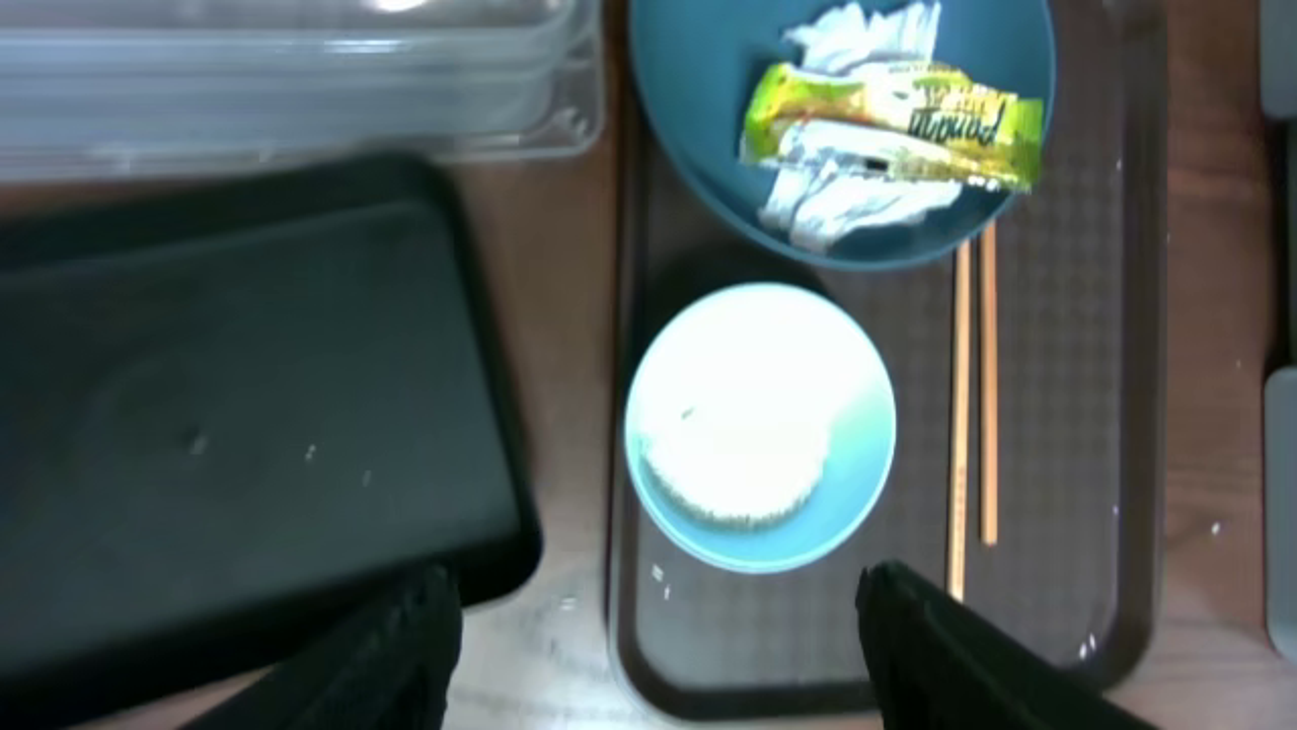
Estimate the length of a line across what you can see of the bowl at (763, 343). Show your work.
Physical size: about 12.2 cm
Opposite edges: (759, 284), (759, 572)
Size in pixels = 572 - 284 = 288 px
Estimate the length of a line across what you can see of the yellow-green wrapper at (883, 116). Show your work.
Physical size: about 13.1 cm
Opposite edges: (750, 103), (1043, 133)
Size in pixels = sqrt((1043 - 750)^2 + (133 - 103)^2) = 295 px
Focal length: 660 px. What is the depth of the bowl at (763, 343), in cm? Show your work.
Distance from the camera = focal length * physical size / size in pixels = 660 * 12.2 / 288 = 28.0 cm
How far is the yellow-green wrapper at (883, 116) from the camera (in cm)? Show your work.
Distance from the camera = focal length * physical size / size in pixels = 660 * 13.1 / 295 = 29.3 cm
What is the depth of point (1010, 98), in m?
0.290
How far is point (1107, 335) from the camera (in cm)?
36.2
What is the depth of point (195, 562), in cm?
27.6
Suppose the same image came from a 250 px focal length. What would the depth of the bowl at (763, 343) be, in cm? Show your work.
Distance from the camera = focal length * physical size / size in pixels = 250 * 12.2 / 288 = 10.6 cm
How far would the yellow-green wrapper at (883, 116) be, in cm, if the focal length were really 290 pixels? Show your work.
Distance from the camera = focal length * physical size / size in pixels = 290 * 13.1 / 295 = 12.9 cm
